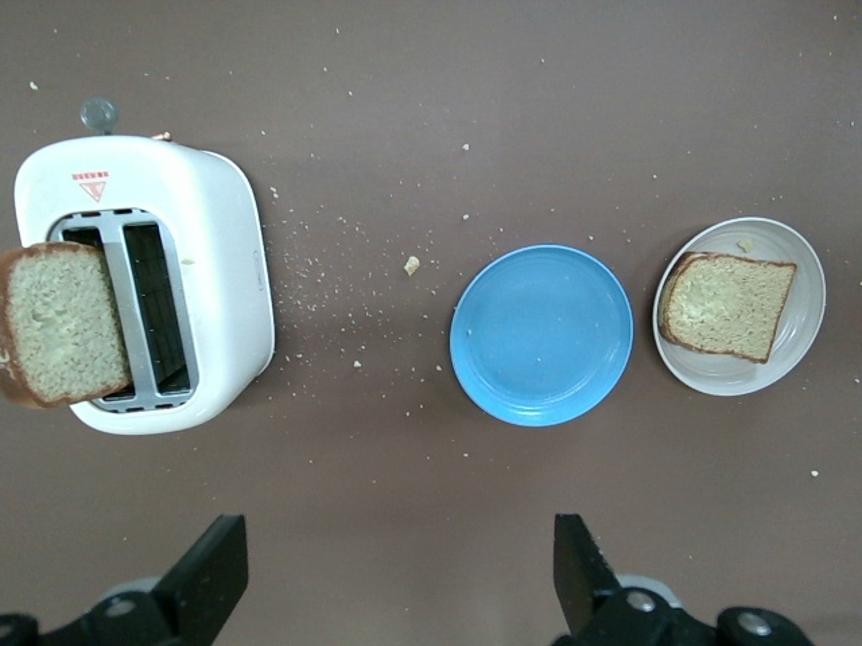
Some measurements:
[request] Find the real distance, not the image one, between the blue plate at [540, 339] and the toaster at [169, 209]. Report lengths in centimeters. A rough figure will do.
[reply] approx. 38 centimeters
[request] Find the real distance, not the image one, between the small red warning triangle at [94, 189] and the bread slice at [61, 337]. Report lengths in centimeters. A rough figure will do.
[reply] approx. 10 centimeters
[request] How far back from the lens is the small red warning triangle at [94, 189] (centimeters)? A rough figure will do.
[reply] approx. 36 centimeters
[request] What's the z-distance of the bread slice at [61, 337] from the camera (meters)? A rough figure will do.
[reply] approx. 0.33 meters
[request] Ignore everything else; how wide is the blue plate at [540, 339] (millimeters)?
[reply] approx. 197 millimeters
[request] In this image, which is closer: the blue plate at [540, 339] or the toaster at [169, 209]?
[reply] the toaster
